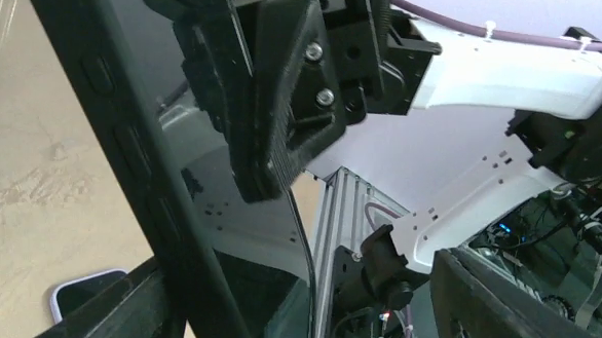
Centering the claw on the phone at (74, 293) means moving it 22.3 centimeters to the left and 23.4 centimeters down.
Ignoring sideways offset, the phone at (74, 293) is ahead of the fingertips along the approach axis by 20.3 centimeters.
